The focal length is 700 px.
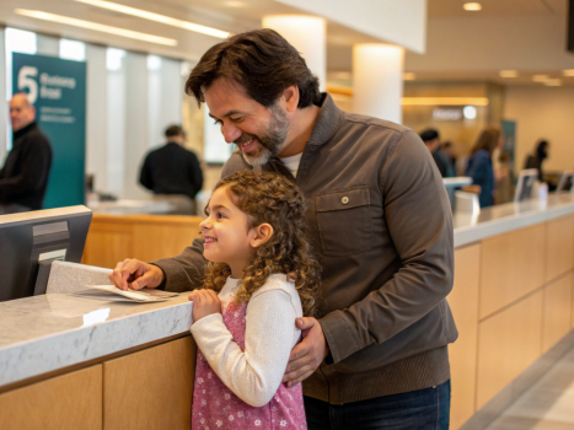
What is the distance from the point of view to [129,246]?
4.49m

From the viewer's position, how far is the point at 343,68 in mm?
11329

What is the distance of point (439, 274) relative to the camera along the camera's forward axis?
5.00ft

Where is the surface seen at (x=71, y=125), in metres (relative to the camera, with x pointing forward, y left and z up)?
(6.40, 2.00, 0.83)

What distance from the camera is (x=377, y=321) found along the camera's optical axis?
1.49 m

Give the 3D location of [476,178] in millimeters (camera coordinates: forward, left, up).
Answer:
(6828, -1830, 351)

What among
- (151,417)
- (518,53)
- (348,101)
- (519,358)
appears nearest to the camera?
(151,417)

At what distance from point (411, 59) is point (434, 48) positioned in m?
0.44

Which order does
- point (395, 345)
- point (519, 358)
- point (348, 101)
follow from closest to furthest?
point (395, 345) → point (519, 358) → point (348, 101)

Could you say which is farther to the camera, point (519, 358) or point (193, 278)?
point (519, 358)

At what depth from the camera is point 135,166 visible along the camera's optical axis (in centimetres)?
1194

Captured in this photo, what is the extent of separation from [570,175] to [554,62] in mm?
2755

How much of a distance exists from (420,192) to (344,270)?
0.25m

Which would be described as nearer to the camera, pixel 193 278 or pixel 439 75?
pixel 193 278

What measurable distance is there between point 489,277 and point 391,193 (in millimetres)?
2214

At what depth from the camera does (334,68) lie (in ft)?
37.6

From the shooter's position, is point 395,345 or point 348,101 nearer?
point 395,345

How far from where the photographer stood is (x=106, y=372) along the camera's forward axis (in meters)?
1.22

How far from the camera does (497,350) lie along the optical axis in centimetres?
380

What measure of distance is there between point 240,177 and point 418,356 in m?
0.61

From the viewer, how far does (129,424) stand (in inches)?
51.5

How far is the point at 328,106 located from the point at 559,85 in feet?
49.3

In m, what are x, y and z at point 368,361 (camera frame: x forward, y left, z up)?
(1.61, -0.19, -0.34)
